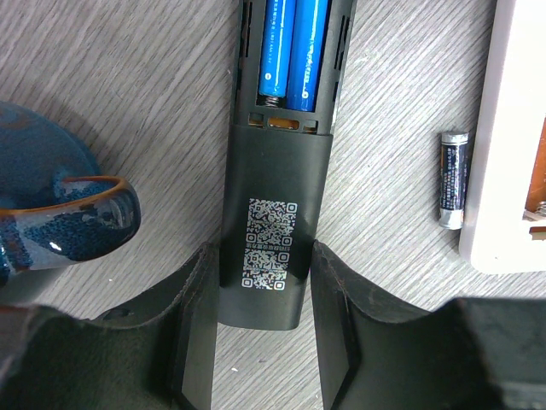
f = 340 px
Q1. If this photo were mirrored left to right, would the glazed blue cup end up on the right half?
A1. yes

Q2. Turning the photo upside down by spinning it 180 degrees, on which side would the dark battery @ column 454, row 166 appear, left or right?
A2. left

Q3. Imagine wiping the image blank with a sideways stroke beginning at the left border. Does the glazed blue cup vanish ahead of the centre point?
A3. yes

